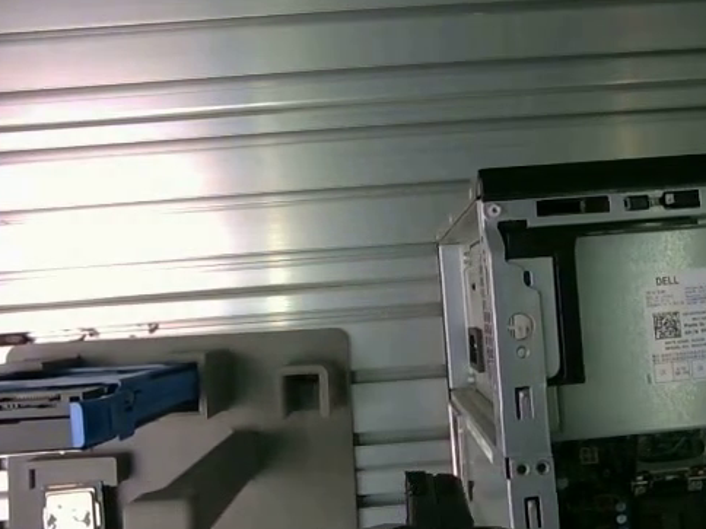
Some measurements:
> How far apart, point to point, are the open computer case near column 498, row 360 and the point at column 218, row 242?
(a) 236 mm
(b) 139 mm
a
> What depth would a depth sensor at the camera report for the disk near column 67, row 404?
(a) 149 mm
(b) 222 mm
b
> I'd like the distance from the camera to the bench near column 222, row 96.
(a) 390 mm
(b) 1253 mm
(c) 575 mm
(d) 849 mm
a
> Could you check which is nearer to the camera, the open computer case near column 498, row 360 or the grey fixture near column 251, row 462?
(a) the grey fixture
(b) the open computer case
b
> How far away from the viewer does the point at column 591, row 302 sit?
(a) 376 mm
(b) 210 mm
b
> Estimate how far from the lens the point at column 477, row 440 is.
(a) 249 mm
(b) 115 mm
a
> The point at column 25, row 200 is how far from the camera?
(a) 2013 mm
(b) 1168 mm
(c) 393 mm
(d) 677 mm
c
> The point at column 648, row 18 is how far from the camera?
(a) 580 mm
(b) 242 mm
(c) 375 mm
c
